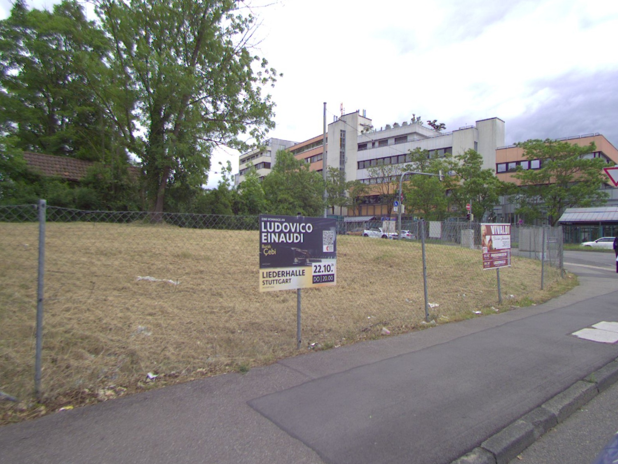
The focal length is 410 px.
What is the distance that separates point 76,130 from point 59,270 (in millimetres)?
24909

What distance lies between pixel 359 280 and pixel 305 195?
78.9ft

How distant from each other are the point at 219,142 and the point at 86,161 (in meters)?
8.69

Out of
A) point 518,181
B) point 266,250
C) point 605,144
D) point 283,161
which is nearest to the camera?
point 266,250

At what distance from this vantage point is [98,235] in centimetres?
1099

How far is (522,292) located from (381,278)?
301 cm

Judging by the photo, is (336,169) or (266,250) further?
(336,169)

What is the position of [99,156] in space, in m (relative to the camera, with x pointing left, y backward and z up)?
(13.41, -25.88, 4.67)

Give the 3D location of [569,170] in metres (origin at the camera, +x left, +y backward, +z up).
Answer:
(-32.16, -51.12, 7.33)

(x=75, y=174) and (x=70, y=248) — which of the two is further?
(x=75, y=174)

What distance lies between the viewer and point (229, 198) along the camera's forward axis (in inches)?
1123

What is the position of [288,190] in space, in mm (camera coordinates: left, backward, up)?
(1715, -33448, 3280)

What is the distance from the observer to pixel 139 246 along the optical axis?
8.96 m

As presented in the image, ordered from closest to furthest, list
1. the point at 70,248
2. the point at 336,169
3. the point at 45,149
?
the point at 70,248
the point at 45,149
the point at 336,169

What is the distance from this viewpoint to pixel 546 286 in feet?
32.1

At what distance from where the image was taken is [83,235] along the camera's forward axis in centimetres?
1074

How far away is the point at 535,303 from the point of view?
7756 mm

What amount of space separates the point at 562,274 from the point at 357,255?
5.76 m

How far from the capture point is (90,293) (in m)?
5.41

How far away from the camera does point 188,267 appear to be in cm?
787

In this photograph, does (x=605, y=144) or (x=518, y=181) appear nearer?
(x=605, y=144)

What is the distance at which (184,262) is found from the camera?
8.14 metres

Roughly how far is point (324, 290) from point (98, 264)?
4.05 m
